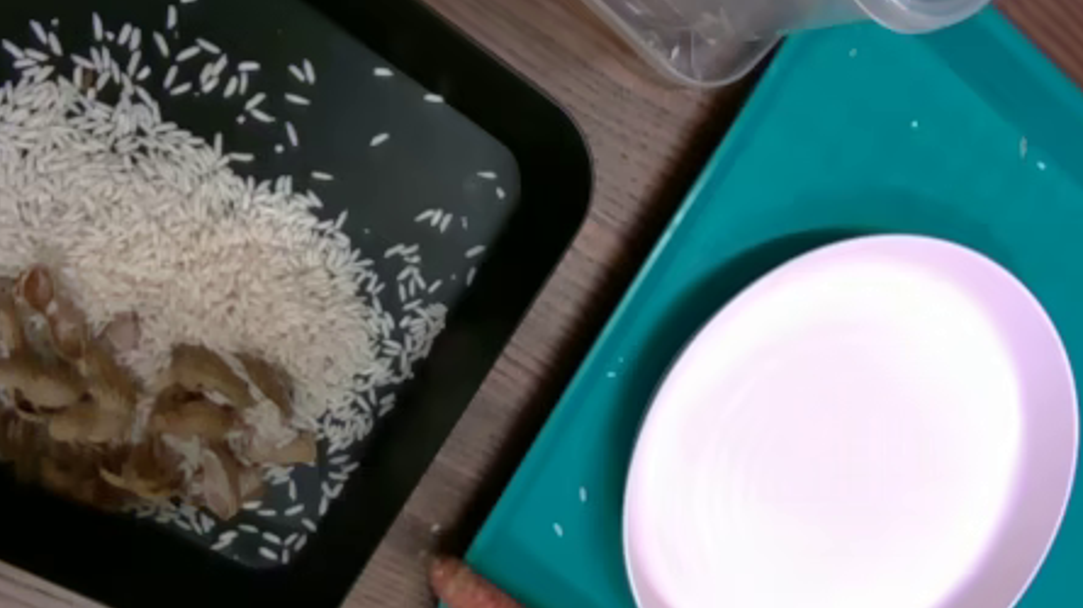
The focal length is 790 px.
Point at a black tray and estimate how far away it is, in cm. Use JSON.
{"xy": [305, 1], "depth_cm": 23.3}
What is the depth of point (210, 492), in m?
0.253
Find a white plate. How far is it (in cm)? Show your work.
Position in the image: (853, 473)
Opposite edges: (632, 575), (1069, 367)
Size in the image = sqrt((1069 - 632)^2 + (575 - 367)^2) = 484 px
Physical size: about 18.2 cm
Distance = focal length * physical size / size in the image = 790 * 18.2 / 484 = 29.7 cm
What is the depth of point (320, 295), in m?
0.251
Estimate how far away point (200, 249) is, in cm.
23.8
